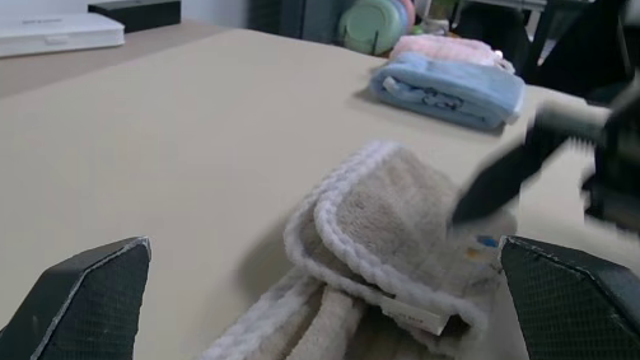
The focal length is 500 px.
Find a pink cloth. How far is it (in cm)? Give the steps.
Position in the image: (438, 48)
Edges: (396, 45), (501, 56)
Size in the image = √((501 − 396)² + (56 − 45)²) = 106 px
True size ≈ 14.3 cm
Distance from the camera = focal length × true size / size in the image = 500 × 14.3 / 106 = 67.5 cm
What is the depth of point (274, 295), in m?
0.25
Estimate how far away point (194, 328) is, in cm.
22.7
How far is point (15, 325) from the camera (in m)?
0.07
